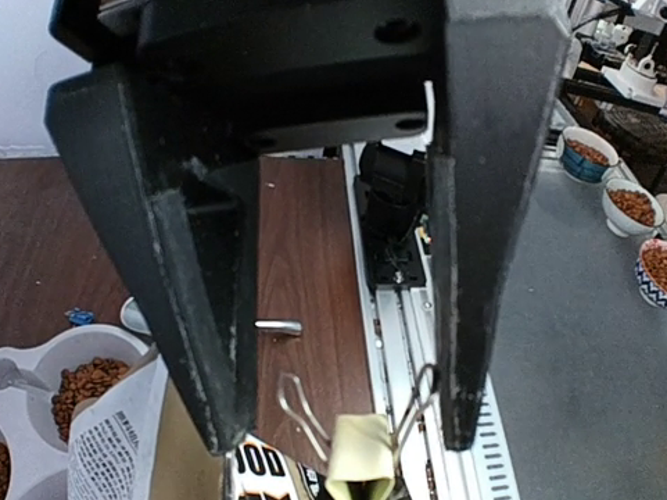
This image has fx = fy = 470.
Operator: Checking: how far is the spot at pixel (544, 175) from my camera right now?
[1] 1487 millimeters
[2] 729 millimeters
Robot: 2
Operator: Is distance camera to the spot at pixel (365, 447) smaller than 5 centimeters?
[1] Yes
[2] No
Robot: 2
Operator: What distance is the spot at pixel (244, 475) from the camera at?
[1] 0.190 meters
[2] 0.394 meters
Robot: 1
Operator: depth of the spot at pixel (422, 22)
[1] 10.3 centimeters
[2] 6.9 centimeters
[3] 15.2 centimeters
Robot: 2
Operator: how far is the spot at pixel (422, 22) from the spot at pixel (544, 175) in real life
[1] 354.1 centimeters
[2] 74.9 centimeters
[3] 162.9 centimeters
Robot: 2
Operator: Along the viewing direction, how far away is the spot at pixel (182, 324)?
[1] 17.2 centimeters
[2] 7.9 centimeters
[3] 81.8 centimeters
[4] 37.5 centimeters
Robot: 2
